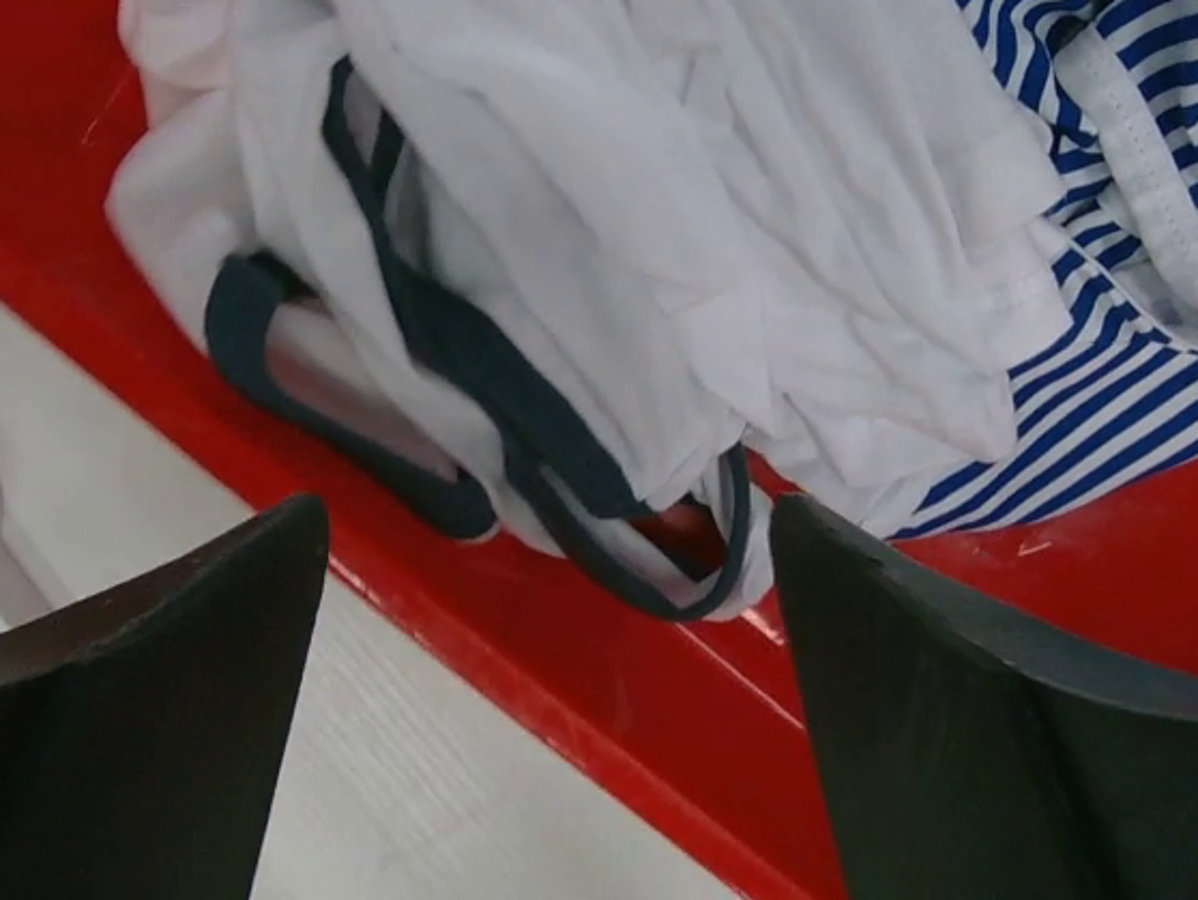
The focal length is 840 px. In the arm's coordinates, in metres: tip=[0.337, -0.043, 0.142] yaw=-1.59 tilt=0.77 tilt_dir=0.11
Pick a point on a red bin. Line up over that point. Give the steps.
Red bin: pixel (11, 127)
Where the gripper would land: (585, 435)
Offset right in the image ≈ -0.166 m
Offset up in the image ≈ 0.083 m
Image right, in the arm's axes = (cos(yaw), sin(yaw)) = (cos(-1.59), sin(-1.59)) = (-0.019, -1.000)
Image up, in the arm's axes = (-sin(yaw), cos(yaw)) = (1.000, -0.019)
Move = offset right × image right + offset up × image up = -0.166 × (-0.019, -1.000) + 0.083 × (1.000, -0.019) = (0.086, 0.164) m
New position = tip + move = (0.337, -0.043) + (0.086, 0.164) = (0.423, 0.121) m
Length of the move = √(0.086² + 0.164²) = 0.185 m
Lined up to begin with (within 0.02 m)? 0.185 ≥ 0.02, so no
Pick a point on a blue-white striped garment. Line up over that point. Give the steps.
Blue-white striped garment: pixel (1106, 63)
Where the gripper would land: (585, 435)
Offset right in the image ≈ 0.123 m
Offset up in the image ≈ 0.092 m
Image right, in the arm's axes = (cos(yaw), sin(yaw)) = (cos(-1.59), sin(-1.59)) = (-0.019, -1.000)
Image up, in the arm's axes = (-sin(yaw), cos(yaw)) = (1.000, -0.019)
Move = offset right × image right + offset up × image up = 0.123 × (-0.019, -1.000) + 0.092 × (1.000, -0.019) = (0.090, -0.125) m
New position = tip + move = (0.337, -0.043) + (0.090, -0.125) = (0.427, -0.168) m
Length of the move = √(0.090² + (-0.125)²) = 0.154 m
Lined up to begin with (within 0.02 m)? 0.154 ≥ 0.02, so no
